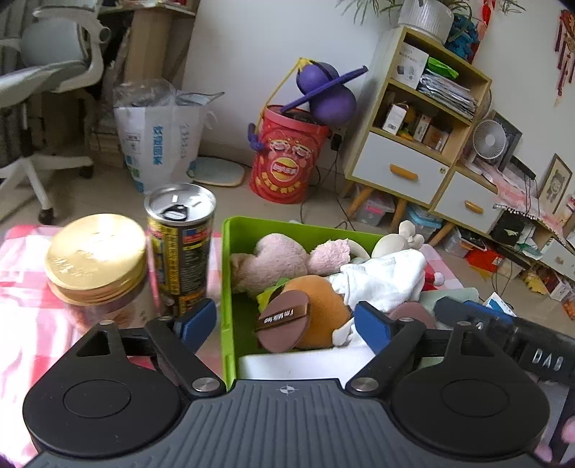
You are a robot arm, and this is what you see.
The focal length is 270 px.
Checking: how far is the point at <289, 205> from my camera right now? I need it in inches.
I'd estimate 42.1 in.
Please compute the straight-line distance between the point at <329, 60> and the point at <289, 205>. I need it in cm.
My estimate is 64.4 cm.
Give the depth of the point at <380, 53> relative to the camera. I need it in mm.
Roughly 782 mm.
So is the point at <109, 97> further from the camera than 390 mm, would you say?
Yep
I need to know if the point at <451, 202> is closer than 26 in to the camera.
Nope
